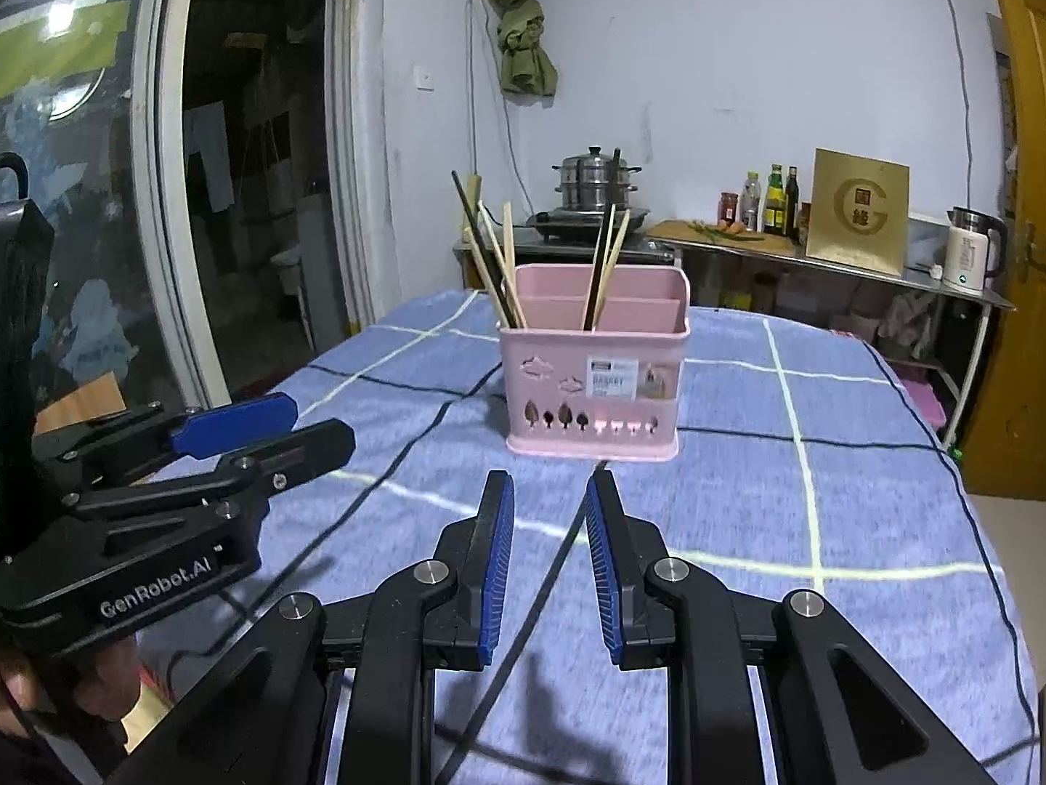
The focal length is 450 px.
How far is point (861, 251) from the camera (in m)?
0.965
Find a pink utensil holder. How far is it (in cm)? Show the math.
Pixel: (591, 395)
Edges: (503, 360), (681, 364)
Size in the image = √((681 - 503)² + (364 - 360)²) = 178 px
Real size ≈ 13.5 cm
Depth = focal length · real size / size in the image = 450 · 13.5 / 178 = 34.1 cm
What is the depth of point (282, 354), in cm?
236.4
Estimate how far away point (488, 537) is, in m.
0.091
